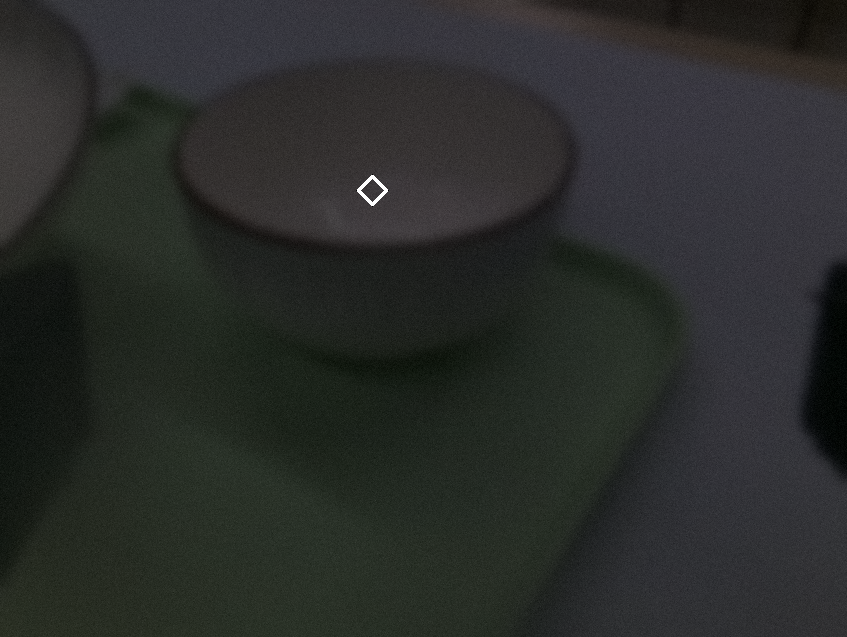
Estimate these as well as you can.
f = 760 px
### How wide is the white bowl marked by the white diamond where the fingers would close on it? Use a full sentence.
The white bowl marked by the white diamond is roughly 10.0 cm across.

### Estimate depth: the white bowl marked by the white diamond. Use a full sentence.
The camera's distance to the white bowl marked by the white diamond comes out to 27.6 cm.

